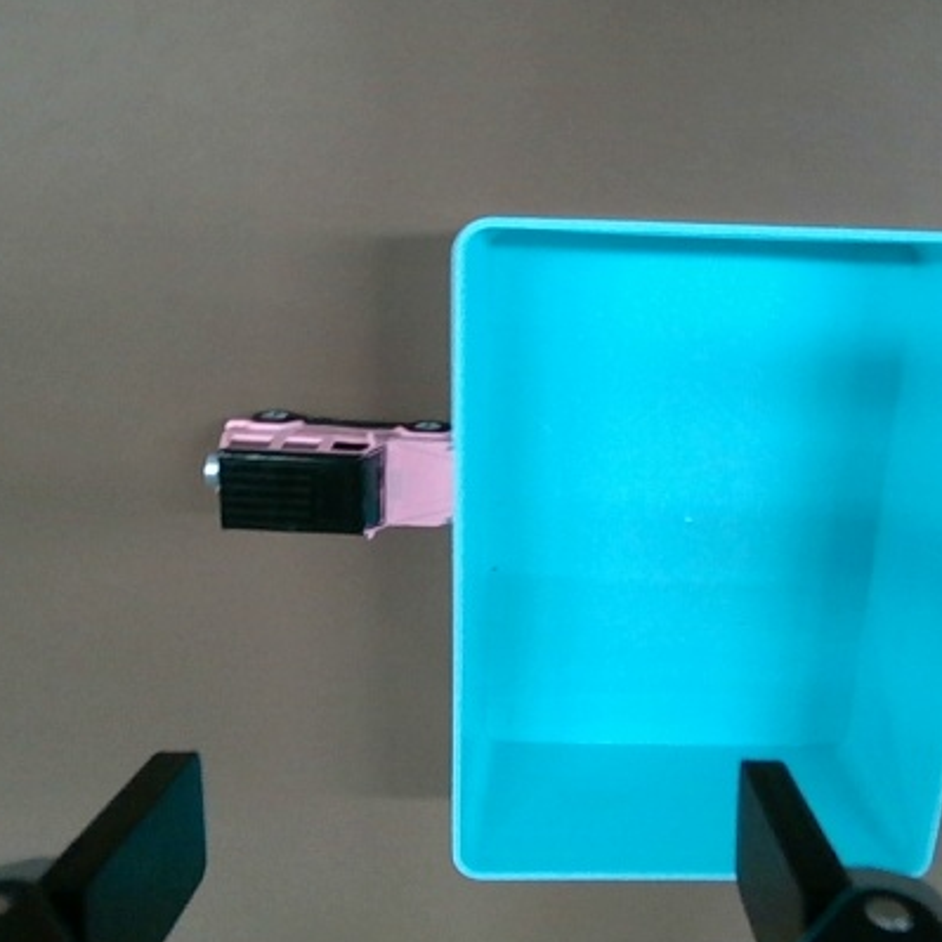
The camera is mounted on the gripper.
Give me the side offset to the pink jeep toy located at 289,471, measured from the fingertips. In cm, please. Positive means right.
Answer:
-11
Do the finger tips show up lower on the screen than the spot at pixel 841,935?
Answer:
no
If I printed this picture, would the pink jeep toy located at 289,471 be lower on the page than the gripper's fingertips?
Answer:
no
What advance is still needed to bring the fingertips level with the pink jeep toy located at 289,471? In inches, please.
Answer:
11
